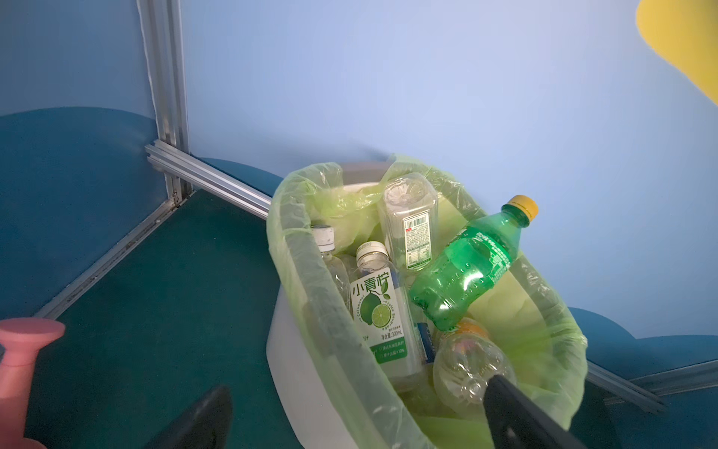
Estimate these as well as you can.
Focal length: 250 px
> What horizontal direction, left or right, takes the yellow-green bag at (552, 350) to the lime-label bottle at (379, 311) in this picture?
left
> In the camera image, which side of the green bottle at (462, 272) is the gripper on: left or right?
left
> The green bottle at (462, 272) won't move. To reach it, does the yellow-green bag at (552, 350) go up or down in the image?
up
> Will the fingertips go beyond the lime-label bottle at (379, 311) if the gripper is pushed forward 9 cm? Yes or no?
no
